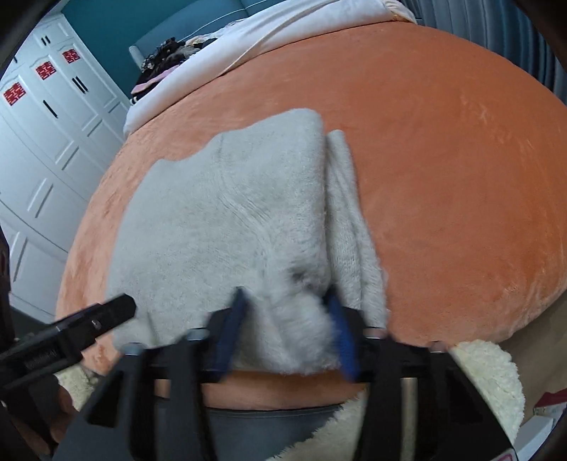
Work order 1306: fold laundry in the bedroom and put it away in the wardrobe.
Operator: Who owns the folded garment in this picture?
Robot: The photo doesn't show who owns it, so I can't tell.
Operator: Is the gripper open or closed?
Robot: The gripper looks open, with a gap between its two fingers.
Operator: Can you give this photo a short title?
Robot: Gripper Over Folded Clothing on a Bed
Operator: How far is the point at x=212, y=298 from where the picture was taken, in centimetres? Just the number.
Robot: 12.2
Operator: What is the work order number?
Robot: The work order number is 1306.
